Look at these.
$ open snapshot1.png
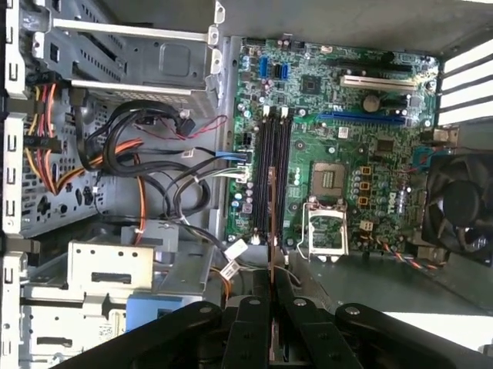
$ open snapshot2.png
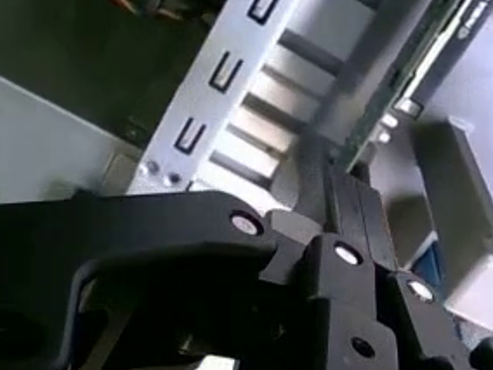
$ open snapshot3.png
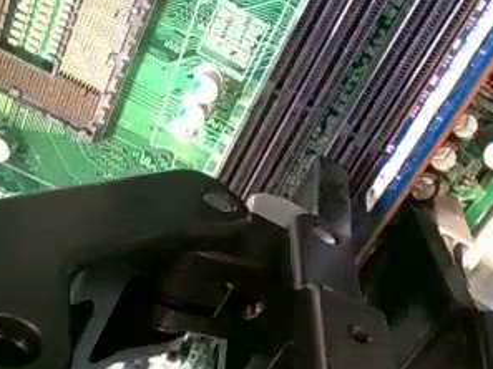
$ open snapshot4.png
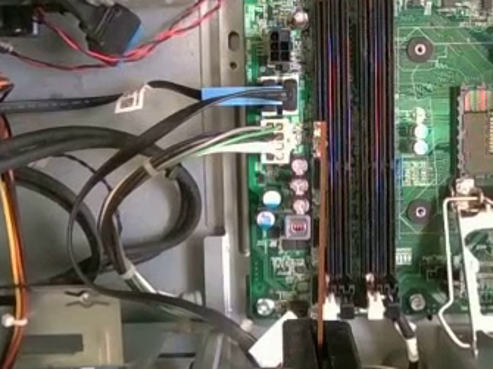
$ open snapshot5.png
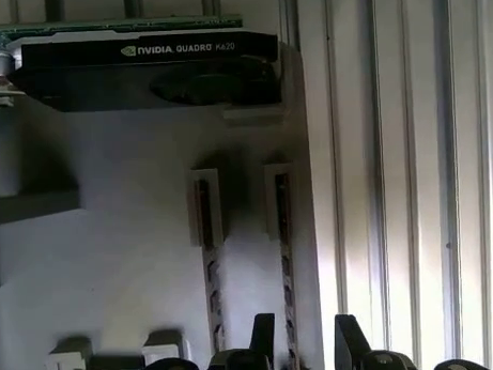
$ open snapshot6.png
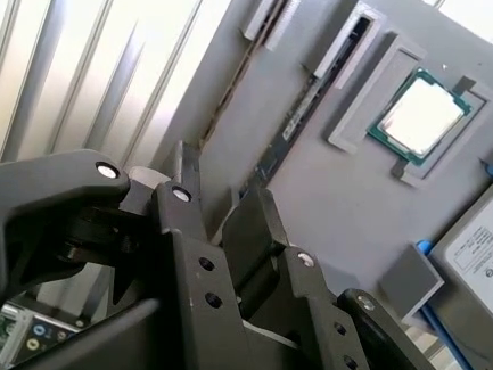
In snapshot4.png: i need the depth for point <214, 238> 27.8 cm.
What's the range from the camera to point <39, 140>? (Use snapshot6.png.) 23.6 cm.
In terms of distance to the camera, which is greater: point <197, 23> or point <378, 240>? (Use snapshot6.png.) Point <378, 240>.
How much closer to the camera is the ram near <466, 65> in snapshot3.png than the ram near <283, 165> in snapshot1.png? 22.4 cm.
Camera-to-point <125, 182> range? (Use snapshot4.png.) 21.4 cm.
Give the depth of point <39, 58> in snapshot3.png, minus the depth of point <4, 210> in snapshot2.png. 7.9 cm.
